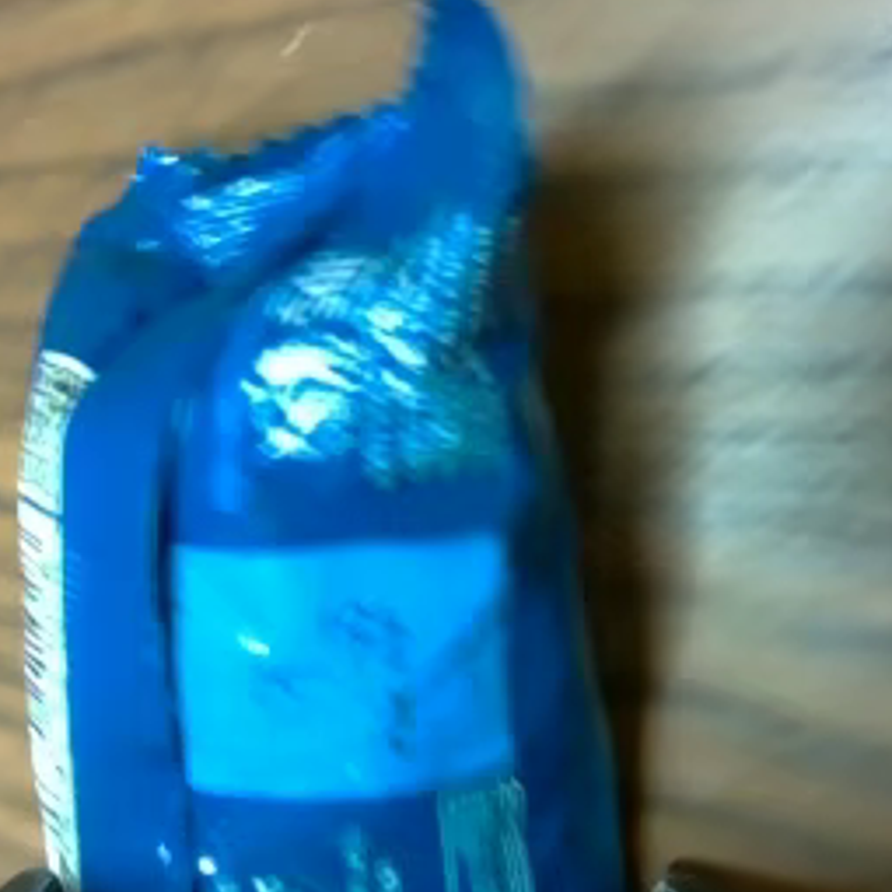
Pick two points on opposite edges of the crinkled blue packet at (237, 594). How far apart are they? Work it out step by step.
Physical size ≈ 4.0 cm
Edge pixels: (30, 616), (572, 559)
Size in pixels = √((572 − 30)² + (616 − 559)²) = 545 px
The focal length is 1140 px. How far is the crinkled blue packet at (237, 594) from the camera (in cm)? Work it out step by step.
Distance from the camera = focal length × physical size / size in pixels = 1140 × 4.0 / 545 = 8.4 cm
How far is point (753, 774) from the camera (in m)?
0.09
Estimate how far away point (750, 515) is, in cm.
9.1
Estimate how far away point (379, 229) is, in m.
0.07
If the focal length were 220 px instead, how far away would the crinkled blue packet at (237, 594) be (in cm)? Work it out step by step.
Distance from the camera = focal length × physical size / size in pixels = 220 × 4.0 / 545 = 1.6 cm
